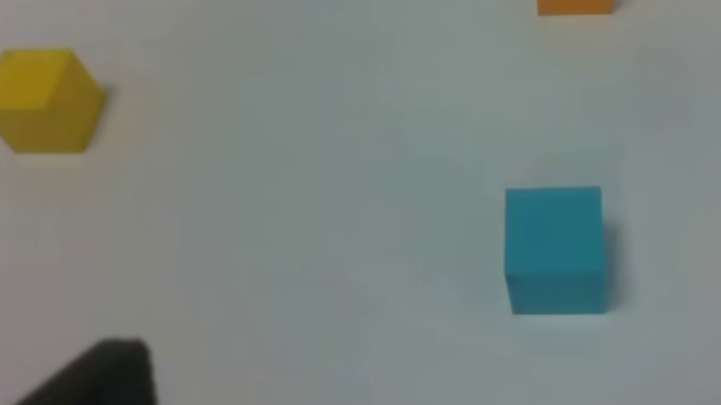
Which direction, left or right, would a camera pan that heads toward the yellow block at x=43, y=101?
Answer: left
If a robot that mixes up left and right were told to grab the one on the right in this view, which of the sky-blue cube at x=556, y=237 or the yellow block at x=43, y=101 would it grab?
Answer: the yellow block
